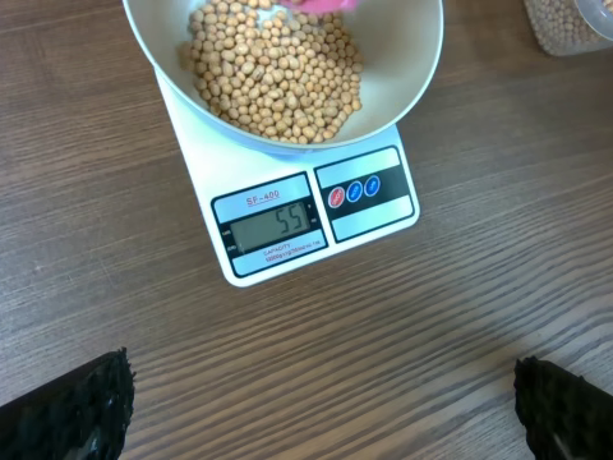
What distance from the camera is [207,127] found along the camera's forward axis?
27.5cm

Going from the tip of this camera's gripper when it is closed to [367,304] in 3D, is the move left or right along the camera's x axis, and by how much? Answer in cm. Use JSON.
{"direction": "right", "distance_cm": 4.0}

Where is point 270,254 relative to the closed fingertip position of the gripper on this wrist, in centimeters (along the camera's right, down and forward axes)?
(-3.0, -1.7, 18.8)

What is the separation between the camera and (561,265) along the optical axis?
0.352 m

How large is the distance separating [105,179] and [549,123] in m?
0.372

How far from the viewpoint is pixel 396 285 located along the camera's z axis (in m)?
0.317

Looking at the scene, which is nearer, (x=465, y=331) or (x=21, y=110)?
(x=21, y=110)

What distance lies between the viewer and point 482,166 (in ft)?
1.131

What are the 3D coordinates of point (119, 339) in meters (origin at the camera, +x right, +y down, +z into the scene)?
(-0.119, 0.070, 0.273)

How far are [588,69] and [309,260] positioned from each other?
338 millimetres

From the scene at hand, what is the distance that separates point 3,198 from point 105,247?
6.6 cm

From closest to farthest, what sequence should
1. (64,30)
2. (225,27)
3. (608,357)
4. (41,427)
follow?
1. (41,427)
2. (225,27)
3. (64,30)
4. (608,357)

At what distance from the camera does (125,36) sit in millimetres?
294

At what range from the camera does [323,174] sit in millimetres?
292

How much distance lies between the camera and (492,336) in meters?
0.330

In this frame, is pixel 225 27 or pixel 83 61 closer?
pixel 225 27

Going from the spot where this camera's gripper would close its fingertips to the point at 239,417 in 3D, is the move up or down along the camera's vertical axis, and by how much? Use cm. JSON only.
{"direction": "down", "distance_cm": 9.3}

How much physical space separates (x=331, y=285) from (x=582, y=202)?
253mm

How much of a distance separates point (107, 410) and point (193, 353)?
201mm

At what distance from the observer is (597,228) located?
1.198 feet

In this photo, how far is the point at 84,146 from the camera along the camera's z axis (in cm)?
28.1

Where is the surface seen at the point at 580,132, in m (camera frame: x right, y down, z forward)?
(0.259, -0.093, 0.373)

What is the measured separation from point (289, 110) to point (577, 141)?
28.6cm

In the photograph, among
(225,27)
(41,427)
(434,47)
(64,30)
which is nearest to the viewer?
(41,427)

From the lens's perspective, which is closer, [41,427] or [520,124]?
[41,427]

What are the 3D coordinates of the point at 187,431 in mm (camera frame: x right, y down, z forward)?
(-78, 132, 276)

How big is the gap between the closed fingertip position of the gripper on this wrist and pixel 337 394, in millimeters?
221
